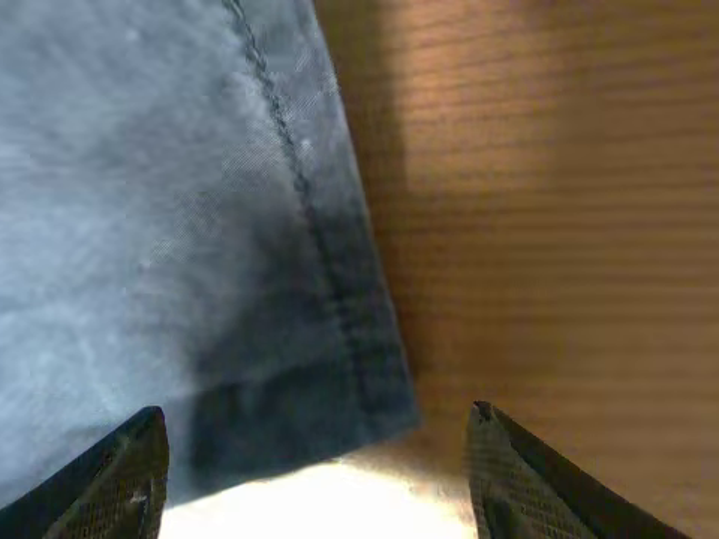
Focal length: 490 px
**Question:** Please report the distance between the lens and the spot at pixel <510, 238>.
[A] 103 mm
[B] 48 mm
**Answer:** A

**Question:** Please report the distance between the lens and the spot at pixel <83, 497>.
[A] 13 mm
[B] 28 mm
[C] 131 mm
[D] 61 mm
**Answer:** D

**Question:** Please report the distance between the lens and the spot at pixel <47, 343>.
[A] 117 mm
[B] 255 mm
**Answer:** A

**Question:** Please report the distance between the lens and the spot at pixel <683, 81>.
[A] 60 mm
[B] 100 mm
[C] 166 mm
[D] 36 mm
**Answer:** B

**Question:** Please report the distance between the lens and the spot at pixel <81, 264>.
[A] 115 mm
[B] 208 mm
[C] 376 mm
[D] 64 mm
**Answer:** A

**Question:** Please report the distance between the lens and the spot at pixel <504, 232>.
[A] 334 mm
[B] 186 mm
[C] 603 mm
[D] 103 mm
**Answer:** D

